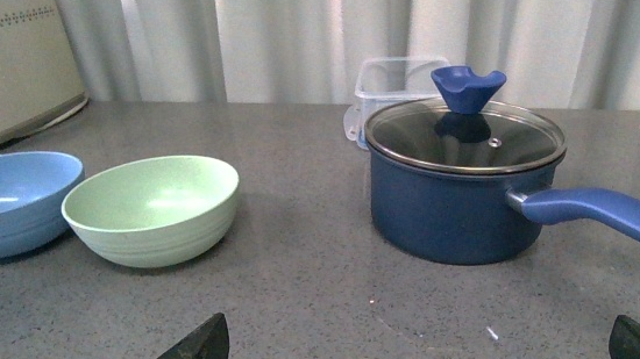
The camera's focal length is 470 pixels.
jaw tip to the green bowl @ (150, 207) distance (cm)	40.1
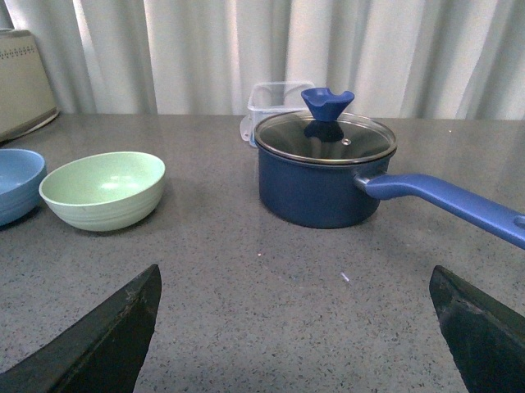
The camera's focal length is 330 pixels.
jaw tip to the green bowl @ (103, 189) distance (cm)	40.1
